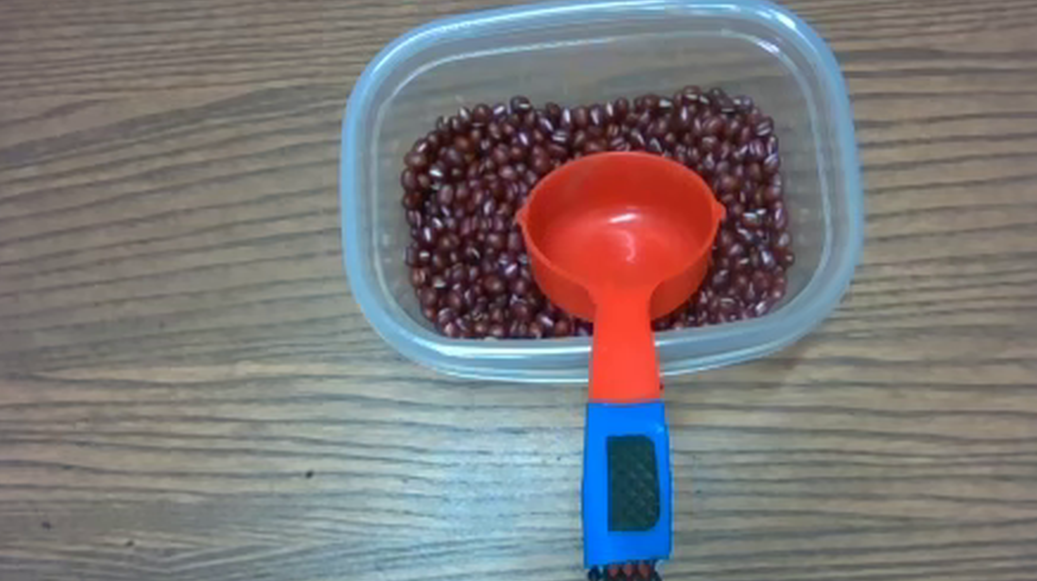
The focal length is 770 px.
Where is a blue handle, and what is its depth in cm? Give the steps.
Location: (627, 456)
Edges: (626, 404), (626, 563)
Apparent size = 563 - 404 = 159 px
True size ~ 4.3 cm
Depth = focal length * true size / apparent size = 770 * 4.3 / 159 = 20.8 cm
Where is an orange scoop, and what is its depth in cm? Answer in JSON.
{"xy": [622, 214], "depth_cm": 28.3}
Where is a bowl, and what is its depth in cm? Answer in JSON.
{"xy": [575, 53], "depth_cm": 25.6}
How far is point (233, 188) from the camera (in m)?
0.321
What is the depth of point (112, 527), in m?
0.303
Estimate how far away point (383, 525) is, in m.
0.297
